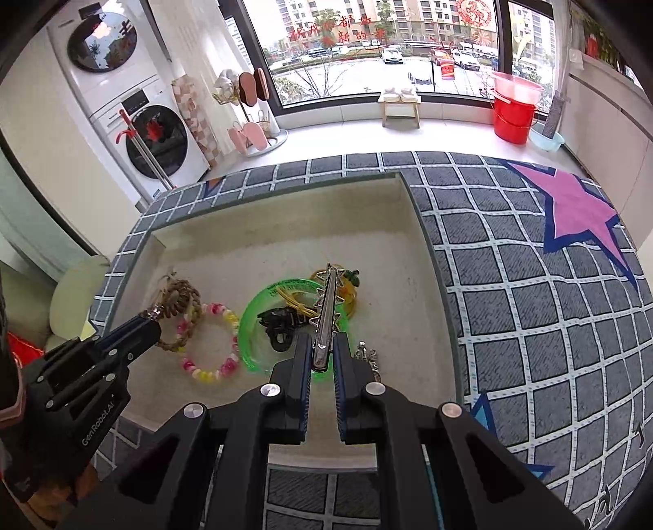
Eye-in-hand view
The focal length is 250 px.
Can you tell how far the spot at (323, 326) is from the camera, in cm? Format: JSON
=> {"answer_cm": 12.8}
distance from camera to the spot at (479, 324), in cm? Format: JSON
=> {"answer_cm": 14.3}
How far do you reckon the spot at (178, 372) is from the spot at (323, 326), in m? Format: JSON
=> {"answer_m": 0.134}
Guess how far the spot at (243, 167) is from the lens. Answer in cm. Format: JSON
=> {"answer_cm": 149.2}
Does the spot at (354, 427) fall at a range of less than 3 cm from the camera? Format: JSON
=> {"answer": false}
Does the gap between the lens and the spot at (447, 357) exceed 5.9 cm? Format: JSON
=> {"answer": true}
